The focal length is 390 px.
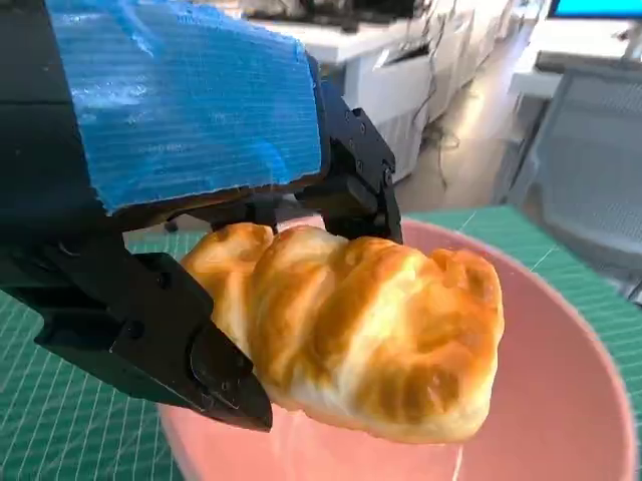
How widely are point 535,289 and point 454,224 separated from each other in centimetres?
24.9

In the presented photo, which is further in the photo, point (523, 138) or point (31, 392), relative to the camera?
point (523, 138)

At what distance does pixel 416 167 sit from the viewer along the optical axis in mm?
1952

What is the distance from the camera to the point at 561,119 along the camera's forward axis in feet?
2.764

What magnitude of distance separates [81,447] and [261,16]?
1478 millimetres

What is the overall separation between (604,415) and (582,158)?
87.6 centimetres

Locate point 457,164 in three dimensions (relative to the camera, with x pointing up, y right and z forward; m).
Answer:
(0.402, 0.708, 2.012)

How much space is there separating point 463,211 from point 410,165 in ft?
4.842

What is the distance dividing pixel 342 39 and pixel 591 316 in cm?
105.6

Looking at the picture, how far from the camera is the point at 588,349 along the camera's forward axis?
174 millimetres

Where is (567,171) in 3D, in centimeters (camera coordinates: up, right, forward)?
(16.2, 56.3, 88.6)

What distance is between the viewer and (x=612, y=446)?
0.144 metres

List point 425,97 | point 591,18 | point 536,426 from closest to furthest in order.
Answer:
point 536,426 < point 591,18 < point 425,97

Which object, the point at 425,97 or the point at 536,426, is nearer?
the point at 536,426

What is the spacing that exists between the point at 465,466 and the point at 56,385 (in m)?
0.256

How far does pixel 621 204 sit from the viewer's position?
85.5 centimetres

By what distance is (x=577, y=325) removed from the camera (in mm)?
183

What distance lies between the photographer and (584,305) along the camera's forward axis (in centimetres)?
34.2

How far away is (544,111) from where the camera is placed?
878 millimetres

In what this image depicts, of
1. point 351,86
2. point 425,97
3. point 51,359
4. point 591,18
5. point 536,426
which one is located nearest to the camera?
point 536,426

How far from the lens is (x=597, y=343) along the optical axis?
17.3 cm

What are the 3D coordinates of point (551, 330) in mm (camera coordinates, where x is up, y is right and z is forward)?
(-44, 116, 195)

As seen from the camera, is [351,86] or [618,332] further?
[351,86]
